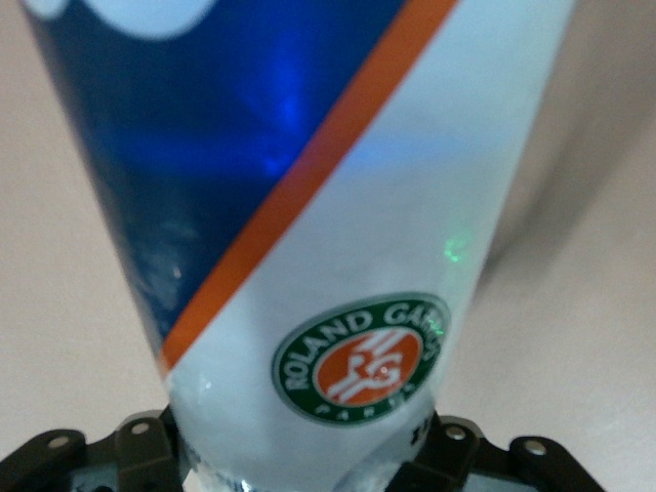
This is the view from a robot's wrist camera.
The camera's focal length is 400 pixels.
- Please give distance of the can seen at (x=337, y=237) from the spot at pixel (x=18, y=98). Tell me briefly.
- About 10.6 centimetres, straight-line.
- At what distance from the camera does the spot at pixel (x=18, y=98) appear? Answer in a sentence.
- That's 10.8 centimetres.
- I need the actual distance from the spot at pixel (x=391, y=321) to the spot at pixel (x=414, y=173), not the on-screen one. Tell me briefly.
- Estimated: 2.7 centimetres.
